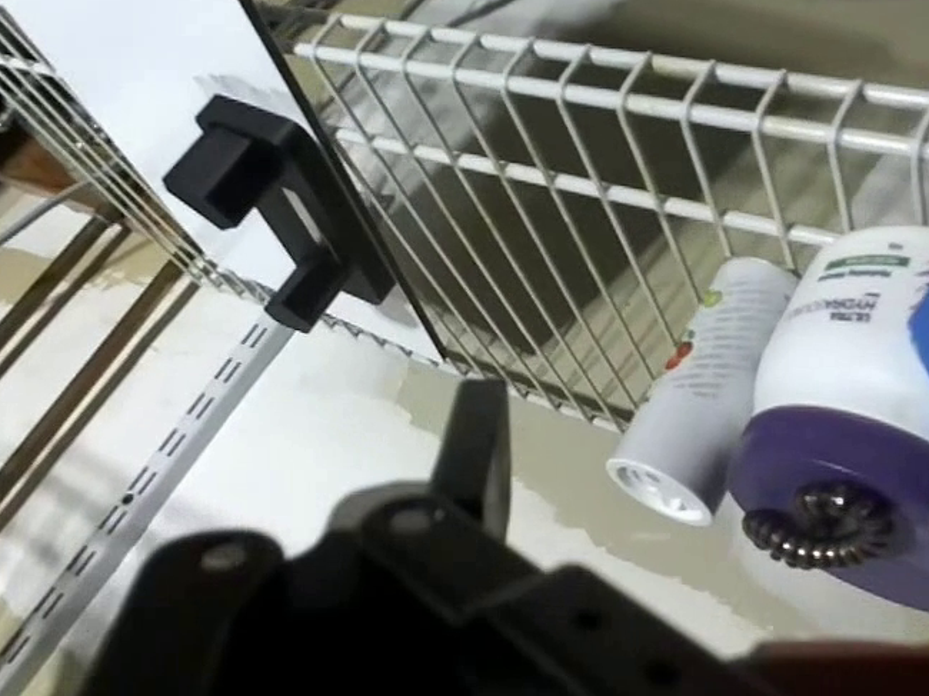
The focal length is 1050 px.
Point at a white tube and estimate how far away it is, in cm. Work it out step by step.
Location: (701, 390)
Endpoints: (648, 508), (786, 270)
Size in pixels = sqrt((786 - 648)**2 + (508 - 270)**2) = 275 px
True size ~ 9.7 cm
Depth = focal length * true size / size in pixels = 1050 * 9.7 / 275 = 37.0 cm
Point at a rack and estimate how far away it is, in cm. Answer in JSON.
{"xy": [592, 95], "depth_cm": 35.9}
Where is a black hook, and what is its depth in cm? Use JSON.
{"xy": [227, 167], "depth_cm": 47.1}
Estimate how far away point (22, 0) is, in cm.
51.1
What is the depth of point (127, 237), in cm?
93.1
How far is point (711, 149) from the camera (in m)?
0.792
